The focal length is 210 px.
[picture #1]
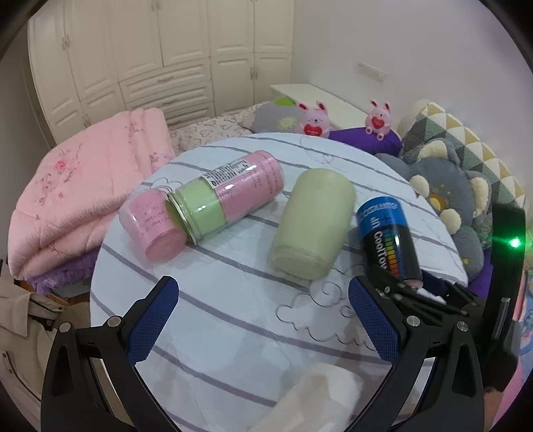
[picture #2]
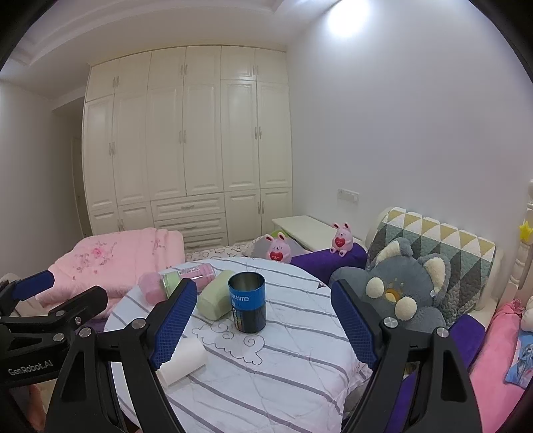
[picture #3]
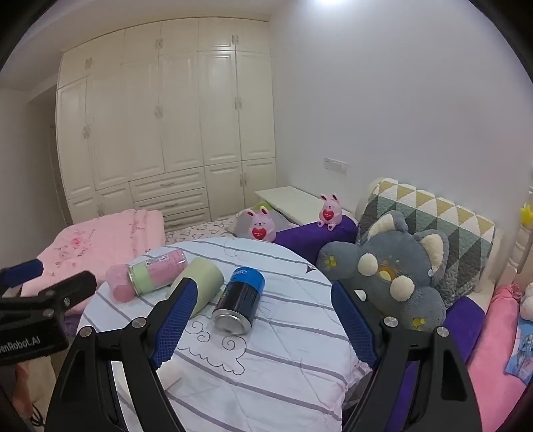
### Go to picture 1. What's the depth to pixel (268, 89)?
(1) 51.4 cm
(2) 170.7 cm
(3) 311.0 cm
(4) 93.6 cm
(2)

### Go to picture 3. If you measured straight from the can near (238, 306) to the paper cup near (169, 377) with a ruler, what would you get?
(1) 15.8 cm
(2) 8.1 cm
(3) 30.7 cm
(1)

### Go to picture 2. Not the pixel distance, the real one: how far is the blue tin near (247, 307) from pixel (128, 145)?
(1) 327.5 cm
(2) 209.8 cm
(2)

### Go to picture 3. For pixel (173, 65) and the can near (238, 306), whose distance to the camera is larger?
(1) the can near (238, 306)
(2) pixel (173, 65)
(2)

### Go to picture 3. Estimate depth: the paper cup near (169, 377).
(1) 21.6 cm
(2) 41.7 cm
(1)

